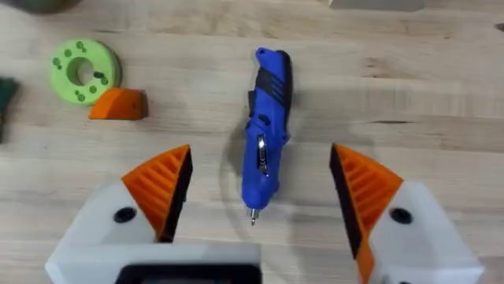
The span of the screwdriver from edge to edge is 5.3cm.
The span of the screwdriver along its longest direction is 19.7cm.
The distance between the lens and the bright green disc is 39.6cm.
